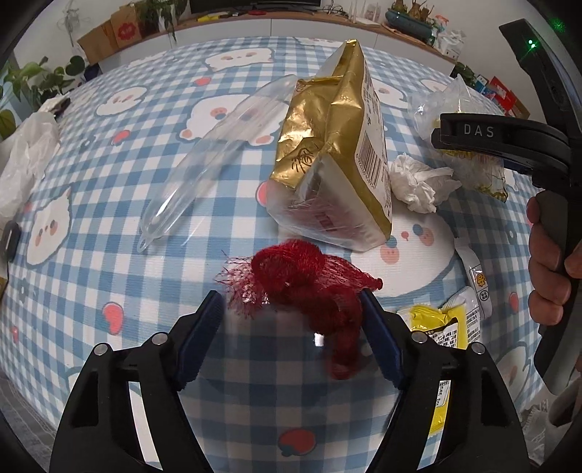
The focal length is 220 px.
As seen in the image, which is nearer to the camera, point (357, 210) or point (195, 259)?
point (357, 210)

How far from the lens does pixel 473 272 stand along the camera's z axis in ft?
0.415

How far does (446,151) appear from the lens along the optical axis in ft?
0.521

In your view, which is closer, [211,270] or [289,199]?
[289,199]

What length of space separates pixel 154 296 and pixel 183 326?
0.195ft

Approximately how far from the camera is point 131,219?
139 millimetres

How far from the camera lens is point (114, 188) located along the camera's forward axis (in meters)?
0.148

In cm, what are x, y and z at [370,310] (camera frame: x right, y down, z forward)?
(3.7, 3.3, 9.4)

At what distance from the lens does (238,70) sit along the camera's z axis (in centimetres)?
21.9

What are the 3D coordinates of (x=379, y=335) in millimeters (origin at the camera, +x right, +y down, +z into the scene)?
(38, 40, 82)

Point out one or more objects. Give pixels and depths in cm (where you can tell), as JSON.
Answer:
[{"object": "red mesh net", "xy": [309, 284]}, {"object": "bench", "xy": [109, 226], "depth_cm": 13.6}]

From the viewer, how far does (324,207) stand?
0.335ft

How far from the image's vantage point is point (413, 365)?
60 millimetres

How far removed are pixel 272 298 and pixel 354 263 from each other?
0.182 ft

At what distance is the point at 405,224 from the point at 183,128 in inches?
8.17

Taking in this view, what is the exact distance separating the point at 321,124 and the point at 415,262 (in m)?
0.121

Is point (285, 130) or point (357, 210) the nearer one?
point (357, 210)

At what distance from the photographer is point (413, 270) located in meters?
0.136
